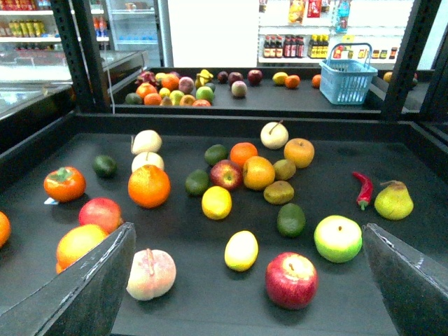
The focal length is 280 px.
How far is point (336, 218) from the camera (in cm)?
54.6
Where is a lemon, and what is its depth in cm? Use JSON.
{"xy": [241, 251], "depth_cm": 50.5}
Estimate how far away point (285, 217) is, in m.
0.589
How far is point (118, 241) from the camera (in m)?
0.086
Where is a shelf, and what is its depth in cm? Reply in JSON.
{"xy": [330, 190], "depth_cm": 73.4}
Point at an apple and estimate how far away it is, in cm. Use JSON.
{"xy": [291, 281], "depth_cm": 41.9}
